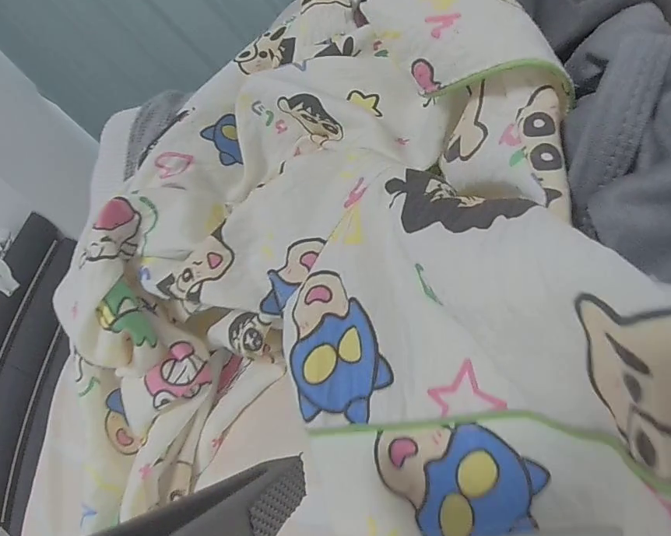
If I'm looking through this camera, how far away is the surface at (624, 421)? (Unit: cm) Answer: 6.3 cm.
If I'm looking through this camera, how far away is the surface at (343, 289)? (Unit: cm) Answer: 14.9 cm.
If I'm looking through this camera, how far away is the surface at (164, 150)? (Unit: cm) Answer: 23.6 cm.
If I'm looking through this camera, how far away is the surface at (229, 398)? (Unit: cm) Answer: 22.1 cm.
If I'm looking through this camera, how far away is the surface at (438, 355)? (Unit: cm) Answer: 12.3 cm.
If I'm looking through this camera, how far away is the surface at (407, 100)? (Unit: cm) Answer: 20.2 cm.
